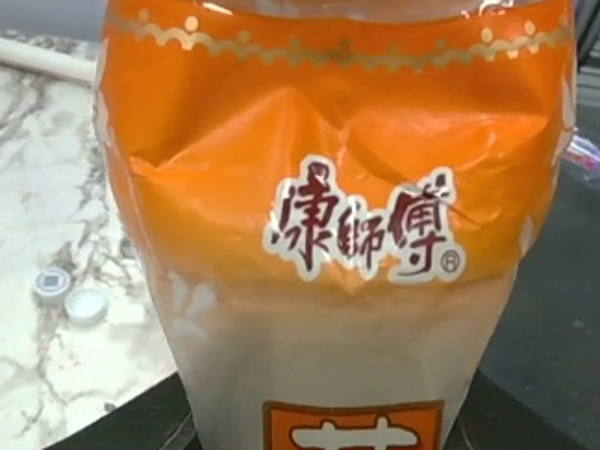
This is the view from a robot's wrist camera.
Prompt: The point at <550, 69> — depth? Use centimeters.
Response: 8 centimeters

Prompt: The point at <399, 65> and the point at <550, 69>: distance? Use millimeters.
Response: 18 millimeters

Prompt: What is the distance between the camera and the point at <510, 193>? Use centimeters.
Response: 8 centimeters

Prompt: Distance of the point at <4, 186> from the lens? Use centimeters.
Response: 70 centimeters

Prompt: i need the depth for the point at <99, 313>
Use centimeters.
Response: 62 centimeters

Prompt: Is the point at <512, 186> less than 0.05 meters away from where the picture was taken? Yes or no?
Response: no

